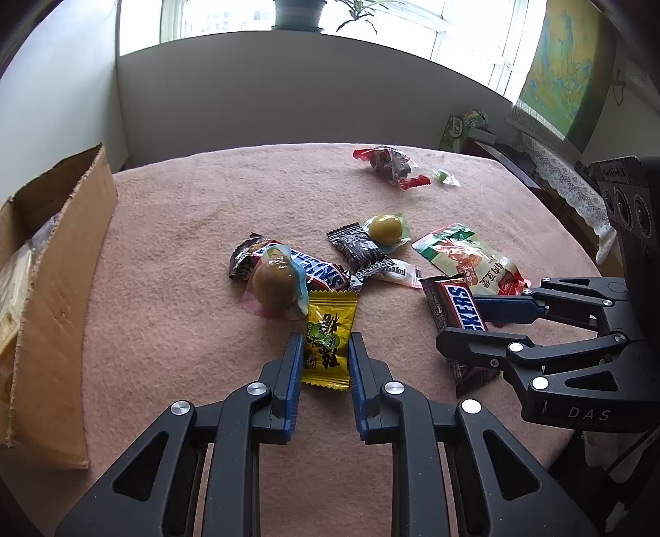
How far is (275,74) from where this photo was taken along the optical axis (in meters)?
0.525

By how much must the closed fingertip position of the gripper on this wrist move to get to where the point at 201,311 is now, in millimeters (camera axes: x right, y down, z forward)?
(-72, -13, 4)

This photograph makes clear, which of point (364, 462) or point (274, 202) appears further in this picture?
point (274, 202)

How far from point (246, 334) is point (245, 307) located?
0.72 inches

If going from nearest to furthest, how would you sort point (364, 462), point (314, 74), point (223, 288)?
point (364, 462) < point (223, 288) < point (314, 74)

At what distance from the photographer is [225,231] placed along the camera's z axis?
180 millimetres

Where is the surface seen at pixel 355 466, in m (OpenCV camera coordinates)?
(0.014, 0.089, 0.093)

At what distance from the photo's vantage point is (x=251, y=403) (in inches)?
2.76

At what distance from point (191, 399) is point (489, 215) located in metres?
0.340

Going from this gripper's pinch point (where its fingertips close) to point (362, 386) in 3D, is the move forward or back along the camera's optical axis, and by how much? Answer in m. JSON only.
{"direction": "back", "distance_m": 0.049}

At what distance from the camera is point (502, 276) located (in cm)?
16.8

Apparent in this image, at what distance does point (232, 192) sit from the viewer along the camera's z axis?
21.2 cm

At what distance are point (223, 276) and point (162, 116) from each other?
670 mm

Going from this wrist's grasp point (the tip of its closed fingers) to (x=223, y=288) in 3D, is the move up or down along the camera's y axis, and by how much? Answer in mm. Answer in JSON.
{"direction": "up", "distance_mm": 26}

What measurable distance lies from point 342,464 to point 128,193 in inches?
11.70

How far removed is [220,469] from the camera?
0.142 ft

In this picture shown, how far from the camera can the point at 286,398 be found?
7.5 cm

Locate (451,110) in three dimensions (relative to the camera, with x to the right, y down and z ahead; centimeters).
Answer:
(49.1, -63.8, 74.5)

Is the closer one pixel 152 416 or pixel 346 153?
pixel 152 416

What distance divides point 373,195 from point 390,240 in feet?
0.245

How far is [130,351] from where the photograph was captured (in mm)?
107

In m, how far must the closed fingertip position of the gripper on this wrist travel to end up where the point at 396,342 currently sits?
0.042

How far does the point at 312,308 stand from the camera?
0.127 m

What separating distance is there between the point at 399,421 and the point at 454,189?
1.000ft

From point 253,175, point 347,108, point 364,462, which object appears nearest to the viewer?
point 364,462

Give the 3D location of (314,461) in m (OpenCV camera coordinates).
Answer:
(-0.005, 0.085, 0.093)

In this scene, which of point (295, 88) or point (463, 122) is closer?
point (295, 88)
